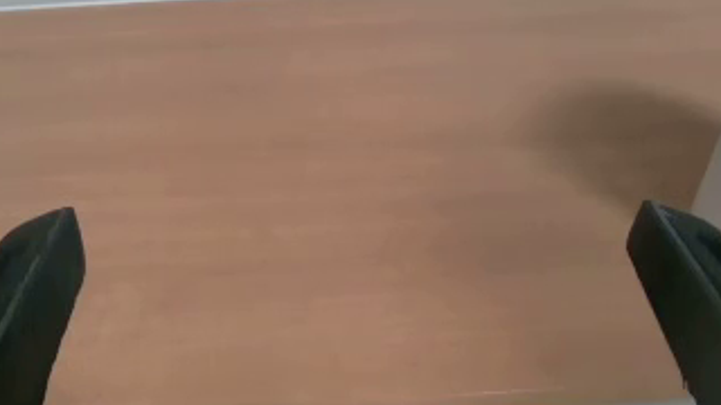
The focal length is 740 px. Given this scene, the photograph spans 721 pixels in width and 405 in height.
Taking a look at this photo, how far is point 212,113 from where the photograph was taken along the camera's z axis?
62.9cm

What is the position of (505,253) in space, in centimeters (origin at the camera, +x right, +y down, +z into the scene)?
(9.4, 3.4, 48.5)

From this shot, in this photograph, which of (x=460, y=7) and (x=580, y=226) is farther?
(x=460, y=7)

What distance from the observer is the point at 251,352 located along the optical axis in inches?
16.04

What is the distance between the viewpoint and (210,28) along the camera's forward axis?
77.9 cm

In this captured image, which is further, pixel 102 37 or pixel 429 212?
pixel 102 37

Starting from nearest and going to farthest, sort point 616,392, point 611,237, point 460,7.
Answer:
point 616,392
point 611,237
point 460,7

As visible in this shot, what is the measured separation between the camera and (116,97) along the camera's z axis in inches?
25.58

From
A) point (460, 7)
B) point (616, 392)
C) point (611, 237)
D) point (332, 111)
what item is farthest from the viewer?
point (460, 7)

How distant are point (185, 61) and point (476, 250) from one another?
37.3 centimetres

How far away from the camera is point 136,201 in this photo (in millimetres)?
522

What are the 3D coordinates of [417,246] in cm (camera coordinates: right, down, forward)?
(3.7, 2.9, 48.7)

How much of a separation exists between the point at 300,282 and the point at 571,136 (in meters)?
0.275

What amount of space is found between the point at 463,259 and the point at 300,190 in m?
0.133

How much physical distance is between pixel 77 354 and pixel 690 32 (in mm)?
676

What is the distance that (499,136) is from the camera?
60.6 centimetres

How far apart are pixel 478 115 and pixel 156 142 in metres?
0.268

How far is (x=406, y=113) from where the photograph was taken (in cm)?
63.5

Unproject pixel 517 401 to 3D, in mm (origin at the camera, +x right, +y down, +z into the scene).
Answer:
(83, 106, 388)

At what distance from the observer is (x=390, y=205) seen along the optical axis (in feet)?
1.720

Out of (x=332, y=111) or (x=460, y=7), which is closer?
(x=332, y=111)

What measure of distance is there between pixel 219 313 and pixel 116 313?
0.206ft

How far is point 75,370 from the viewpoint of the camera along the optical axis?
38.9cm
